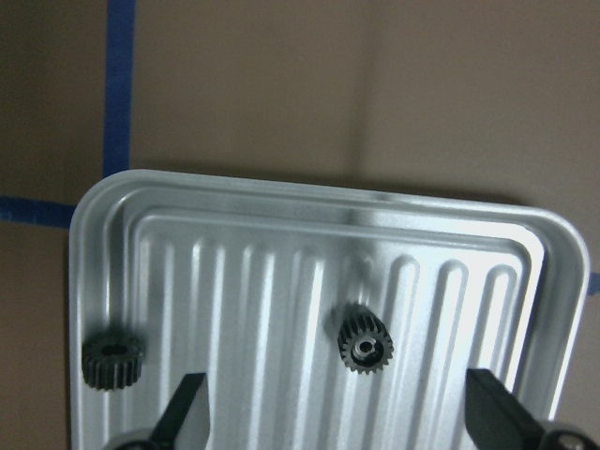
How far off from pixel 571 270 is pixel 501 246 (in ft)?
0.098

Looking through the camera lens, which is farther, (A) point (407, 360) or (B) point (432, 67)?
(A) point (407, 360)

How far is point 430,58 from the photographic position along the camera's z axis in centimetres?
16.4

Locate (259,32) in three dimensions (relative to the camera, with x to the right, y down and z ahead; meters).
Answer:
(-0.016, -0.071, 0.160)

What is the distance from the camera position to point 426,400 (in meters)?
0.193

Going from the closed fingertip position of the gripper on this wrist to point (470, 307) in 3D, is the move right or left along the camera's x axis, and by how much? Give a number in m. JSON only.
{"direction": "right", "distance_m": 0.059}

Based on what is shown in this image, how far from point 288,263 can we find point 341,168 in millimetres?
44

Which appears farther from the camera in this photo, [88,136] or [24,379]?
[24,379]

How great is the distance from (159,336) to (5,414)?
0.274ft

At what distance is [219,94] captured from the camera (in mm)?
165

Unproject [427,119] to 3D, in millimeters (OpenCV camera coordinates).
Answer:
(49, -41, 169)

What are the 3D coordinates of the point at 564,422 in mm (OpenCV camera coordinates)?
(121, 91, 200)

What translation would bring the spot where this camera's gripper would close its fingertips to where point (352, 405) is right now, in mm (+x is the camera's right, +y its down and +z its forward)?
(10, 22, 32)

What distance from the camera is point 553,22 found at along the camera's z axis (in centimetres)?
16.3

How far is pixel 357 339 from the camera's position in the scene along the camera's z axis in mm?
173

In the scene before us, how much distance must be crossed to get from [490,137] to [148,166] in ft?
0.441

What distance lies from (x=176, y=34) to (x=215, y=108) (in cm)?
2.9

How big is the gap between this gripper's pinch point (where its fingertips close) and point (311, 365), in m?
0.028

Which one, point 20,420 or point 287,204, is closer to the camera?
point 287,204

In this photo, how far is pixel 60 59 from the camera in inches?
6.32

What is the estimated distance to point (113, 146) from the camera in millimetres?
168

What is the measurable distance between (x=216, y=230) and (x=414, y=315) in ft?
0.295

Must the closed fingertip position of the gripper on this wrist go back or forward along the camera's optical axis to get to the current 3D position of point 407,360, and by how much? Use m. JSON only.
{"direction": "forward", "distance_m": 0.028}

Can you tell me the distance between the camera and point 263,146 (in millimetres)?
169

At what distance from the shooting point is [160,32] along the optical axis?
0.159 metres
